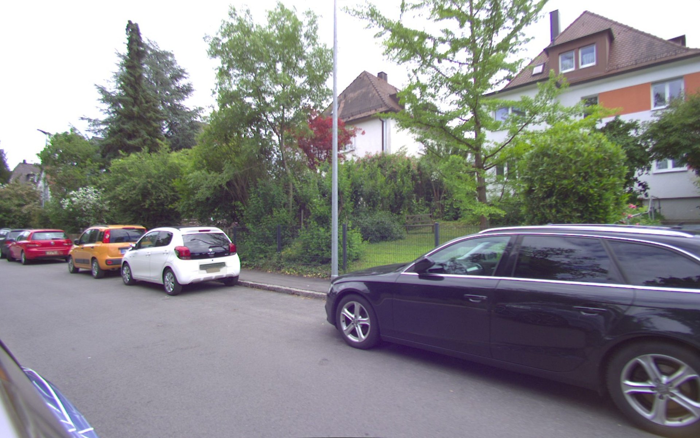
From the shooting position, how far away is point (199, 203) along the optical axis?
49.1 ft

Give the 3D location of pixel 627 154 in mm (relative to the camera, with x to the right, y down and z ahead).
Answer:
(5054, -1098, 6484)

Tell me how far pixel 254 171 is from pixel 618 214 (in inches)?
466

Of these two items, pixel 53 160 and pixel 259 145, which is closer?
pixel 259 145

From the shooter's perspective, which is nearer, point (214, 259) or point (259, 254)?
point (214, 259)

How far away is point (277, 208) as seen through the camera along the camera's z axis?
12.7m

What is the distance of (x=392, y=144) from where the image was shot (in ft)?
77.6

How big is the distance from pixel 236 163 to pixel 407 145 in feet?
46.3

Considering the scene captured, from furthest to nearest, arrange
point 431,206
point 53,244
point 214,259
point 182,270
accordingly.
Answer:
point 431,206, point 53,244, point 214,259, point 182,270

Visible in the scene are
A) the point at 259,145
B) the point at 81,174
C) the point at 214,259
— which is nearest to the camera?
the point at 214,259

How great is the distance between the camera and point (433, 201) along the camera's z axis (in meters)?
19.3

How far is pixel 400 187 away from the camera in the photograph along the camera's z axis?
2067 centimetres

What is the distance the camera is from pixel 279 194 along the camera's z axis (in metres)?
12.7

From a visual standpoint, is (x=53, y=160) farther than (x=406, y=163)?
Yes

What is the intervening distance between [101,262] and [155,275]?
3504mm

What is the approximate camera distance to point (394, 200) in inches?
710

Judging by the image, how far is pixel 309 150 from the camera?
64.1 ft

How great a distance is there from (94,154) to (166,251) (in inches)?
831

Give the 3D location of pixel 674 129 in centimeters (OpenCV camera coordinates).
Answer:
(1102, -288, 1215)

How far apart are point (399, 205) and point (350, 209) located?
7.49 metres

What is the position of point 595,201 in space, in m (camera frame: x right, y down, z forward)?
(4.33, -0.27, 6.29)

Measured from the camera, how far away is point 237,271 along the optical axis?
8.63 meters

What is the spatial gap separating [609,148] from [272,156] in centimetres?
1169
